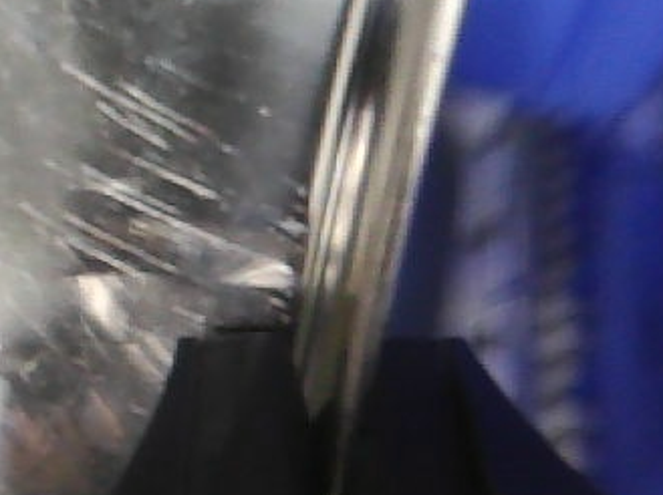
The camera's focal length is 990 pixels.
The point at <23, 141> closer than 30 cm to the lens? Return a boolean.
True
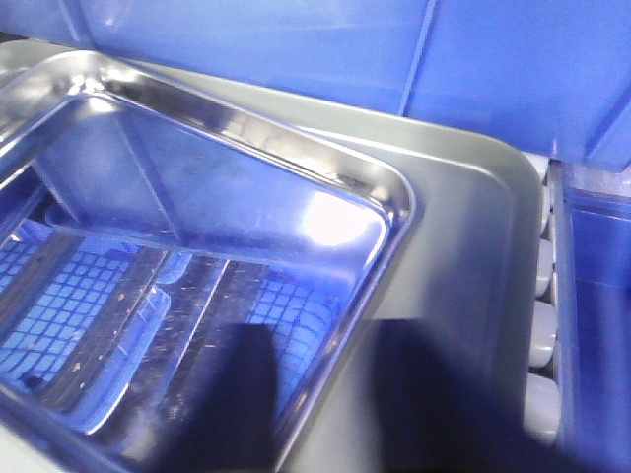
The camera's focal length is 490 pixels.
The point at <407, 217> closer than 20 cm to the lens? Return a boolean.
False
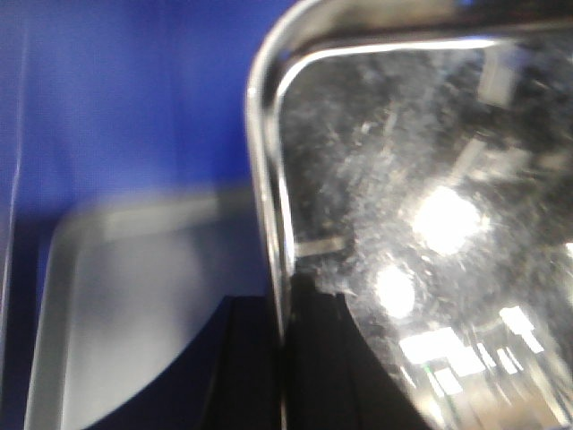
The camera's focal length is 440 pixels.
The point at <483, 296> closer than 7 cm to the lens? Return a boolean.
False
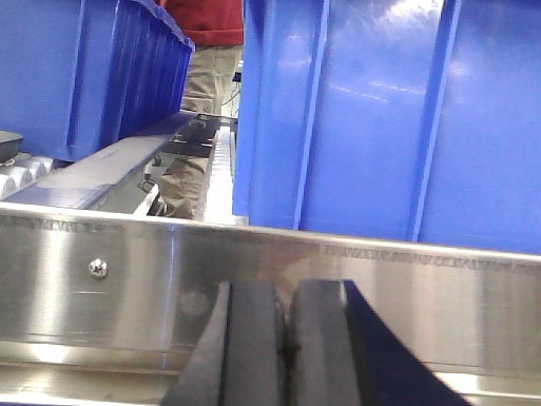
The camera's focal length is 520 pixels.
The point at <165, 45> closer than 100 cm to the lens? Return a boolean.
True
